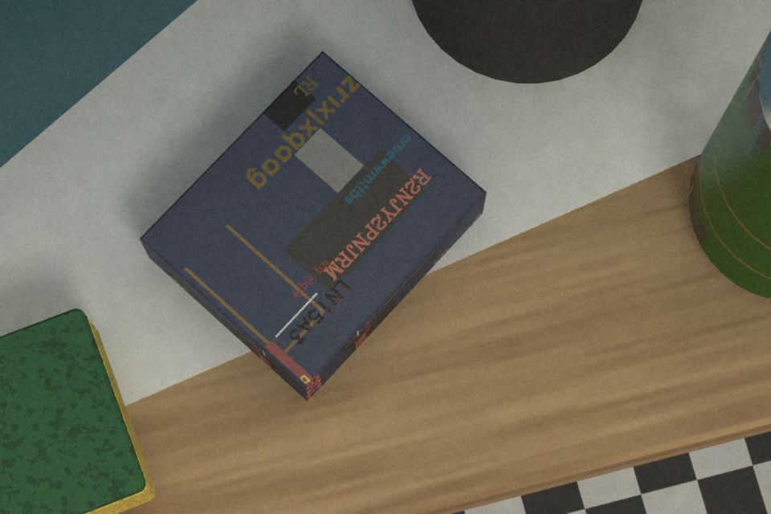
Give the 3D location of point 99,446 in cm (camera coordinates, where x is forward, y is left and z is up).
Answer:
(53.6, 8.6, -5.7)

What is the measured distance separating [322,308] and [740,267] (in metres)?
0.132

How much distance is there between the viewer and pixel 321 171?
0.561 m

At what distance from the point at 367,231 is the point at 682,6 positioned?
0.457ft

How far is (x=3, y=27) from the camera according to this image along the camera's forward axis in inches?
20.16

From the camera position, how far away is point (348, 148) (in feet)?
1.847

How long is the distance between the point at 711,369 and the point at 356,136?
137 millimetres

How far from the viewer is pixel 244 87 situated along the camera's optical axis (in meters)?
0.596

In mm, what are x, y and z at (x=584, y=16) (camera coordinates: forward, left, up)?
(544, -61, 74)

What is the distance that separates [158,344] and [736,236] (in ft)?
0.611

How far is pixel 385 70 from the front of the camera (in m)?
0.597

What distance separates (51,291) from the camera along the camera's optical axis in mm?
578

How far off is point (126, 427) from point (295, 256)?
0.242 ft

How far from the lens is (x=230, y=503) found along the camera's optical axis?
22.13 inches

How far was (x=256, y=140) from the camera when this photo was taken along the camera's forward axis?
56.4 cm

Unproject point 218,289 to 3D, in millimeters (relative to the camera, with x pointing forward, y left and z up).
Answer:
(552, 52, -10)

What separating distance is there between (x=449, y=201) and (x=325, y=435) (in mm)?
84

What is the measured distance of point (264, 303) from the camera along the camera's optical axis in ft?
1.806
